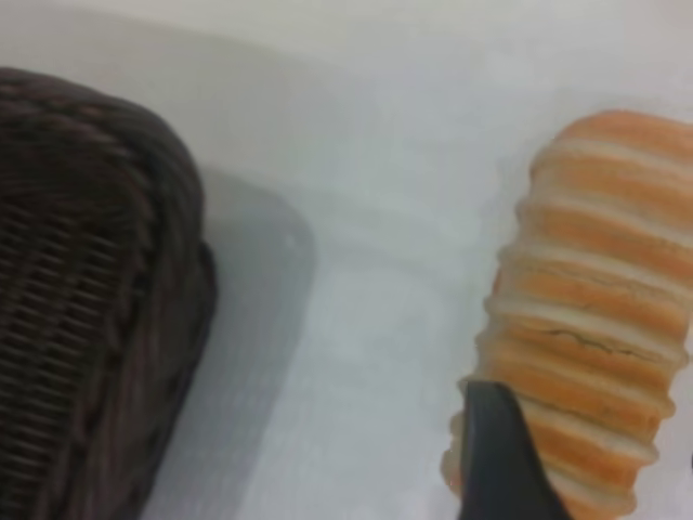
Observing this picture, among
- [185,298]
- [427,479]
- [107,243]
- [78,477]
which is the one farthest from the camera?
[107,243]

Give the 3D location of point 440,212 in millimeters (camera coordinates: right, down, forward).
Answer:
(40, -21, 266)

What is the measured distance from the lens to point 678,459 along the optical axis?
230 millimetres

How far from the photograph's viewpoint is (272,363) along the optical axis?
26.9 centimetres

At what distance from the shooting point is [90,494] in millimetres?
181

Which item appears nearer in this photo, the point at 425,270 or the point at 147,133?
the point at 147,133

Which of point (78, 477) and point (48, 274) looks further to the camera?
point (48, 274)

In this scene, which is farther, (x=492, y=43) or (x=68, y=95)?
(x=492, y=43)

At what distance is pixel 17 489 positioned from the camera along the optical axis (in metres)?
0.272

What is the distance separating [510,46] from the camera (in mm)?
273

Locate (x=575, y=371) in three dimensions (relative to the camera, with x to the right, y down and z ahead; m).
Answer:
(0.070, 0.032, 0.198)

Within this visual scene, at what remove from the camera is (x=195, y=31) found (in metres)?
0.308

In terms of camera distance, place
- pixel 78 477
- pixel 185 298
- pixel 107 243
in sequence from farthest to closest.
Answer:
pixel 107 243 > pixel 185 298 > pixel 78 477

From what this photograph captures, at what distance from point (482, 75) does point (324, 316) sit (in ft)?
0.391

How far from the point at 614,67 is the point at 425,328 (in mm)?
127

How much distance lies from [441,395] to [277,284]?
0.081 m

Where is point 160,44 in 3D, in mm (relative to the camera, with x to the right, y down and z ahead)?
(-85, -103, 311)

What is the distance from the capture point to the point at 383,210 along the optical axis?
0.272m

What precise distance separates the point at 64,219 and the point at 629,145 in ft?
0.754

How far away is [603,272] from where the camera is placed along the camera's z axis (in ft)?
0.679

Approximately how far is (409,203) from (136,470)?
0.143 meters

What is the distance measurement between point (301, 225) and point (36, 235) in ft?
0.393

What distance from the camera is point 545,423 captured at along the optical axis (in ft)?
0.646
